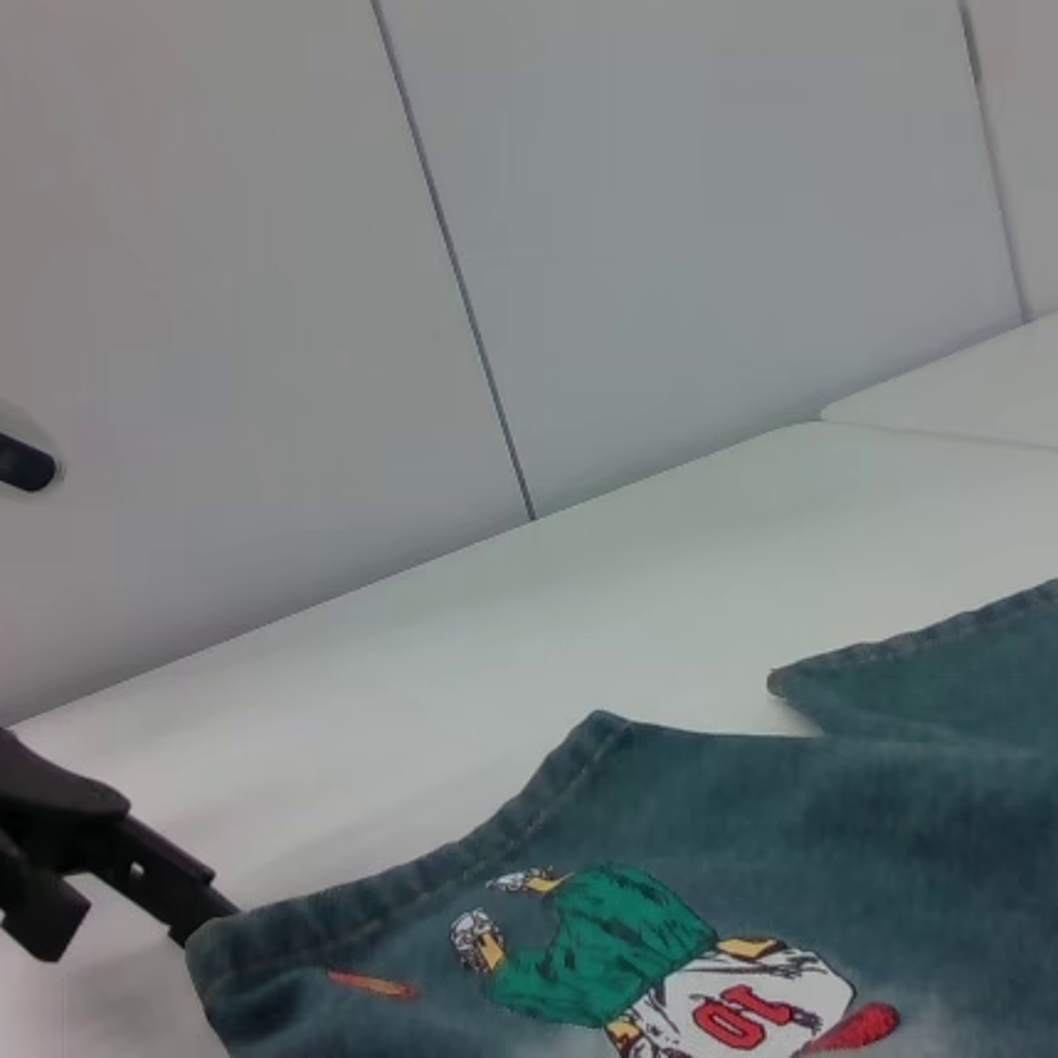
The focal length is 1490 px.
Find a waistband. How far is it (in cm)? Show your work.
Location: (289, 933)
Opposite edges: (195, 981), (608, 756)
Apparent size = √((608 − 195)² + (981 − 756)²) = 470 px
Physical size ≈ 16.0 cm
Depth = focal length × physical size / apparent size = 1490 × 16.0 / 470 = 50.7 cm
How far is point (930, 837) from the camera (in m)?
0.41
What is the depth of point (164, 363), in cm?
86.6
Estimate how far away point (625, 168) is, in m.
0.94
